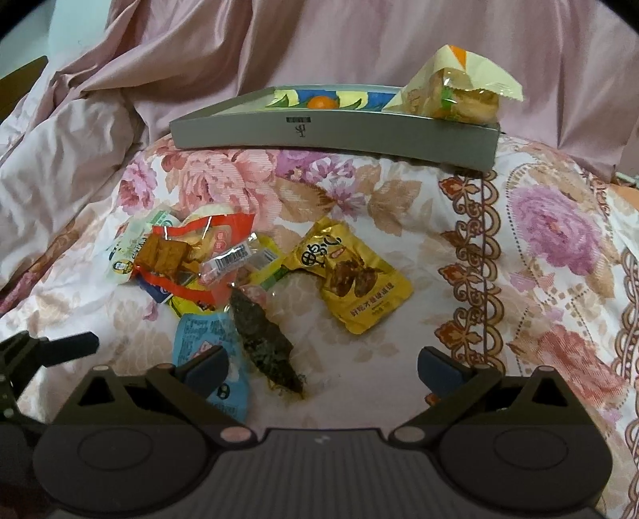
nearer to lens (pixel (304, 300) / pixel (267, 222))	pixel (304, 300)
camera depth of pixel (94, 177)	358 mm
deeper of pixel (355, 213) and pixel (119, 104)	pixel (119, 104)
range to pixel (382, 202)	235 mm
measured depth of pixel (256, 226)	286 mm
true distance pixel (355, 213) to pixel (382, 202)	30 mm
